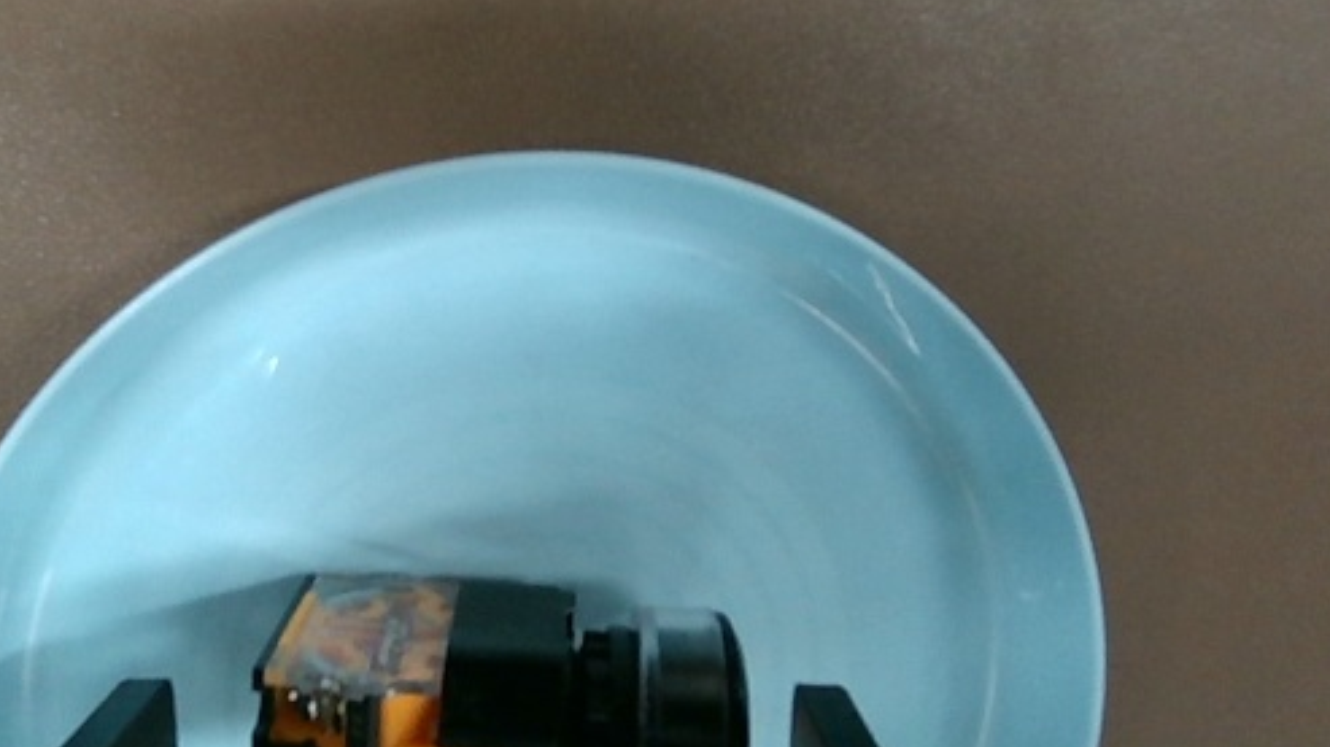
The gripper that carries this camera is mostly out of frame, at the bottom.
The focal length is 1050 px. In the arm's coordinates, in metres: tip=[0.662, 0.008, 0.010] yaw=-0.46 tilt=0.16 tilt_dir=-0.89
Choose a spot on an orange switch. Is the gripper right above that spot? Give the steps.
Orange switch: pixel (486, 726)
Going straight down, the gripper lands at: (482, 741)
Error right in the image ≈ -0.001 m
Error up in the image ≈ 0.015 m
Image right, in the arm's axes = (cos(yaw), sin(yaw)) = (cos(-0.46), sin(-0.46)) = (0.896, -0.444)
Image up, in the arm's axes = (-sin(yaw), cos(yaw)) = (0.444, 0.896)
Move = error right * image right + error up * image up = -0.001 * (0.896, -0.444) + 0.015 * (0.444, 0.896) = (0.006, 0.014) m
New position = tip + move = (0.662, 0.008) + (0.006, 0.014) = (0.668, 0.022) m
Length of the move = sqrt(0.006^2 + 0.014^2) = 0.015 m
Lined up (within 0.02 m)? 0.015 < 0.02, so yes
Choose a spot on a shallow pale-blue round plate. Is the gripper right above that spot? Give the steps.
Shallow pale-blue round plate: pixel (486, 308)
Going straight down, the gripper lands at: (482, 741)
Error right in the image ≈ 0.003 m
Error up in the image ≈ 0.068 m
Image right, in the arm's axes = (cos(yaw), sin(yaw)) = (cos(-0.46), sin(-0.46)) = (0.896, -0.444)
Image up, in the arm's axes = (-sin(yaw), cos(yaw)) = (0.444, 0.896)
Move = error right * image right + error up * image up = 0.003 * (0.896, -0.444) + 0.068 * (0.444, 0.896) = (0.033, 0.060) m
New position = tip + move = (0.662, 0.008) + (0.033, 0.060) = (0.695, 0.068) m
Length of the move = sqrt(0.033^2 + 0.060^2) = 0.068 m
Lined up (within 0.02 m)? 0.068 >= 0.02, so no
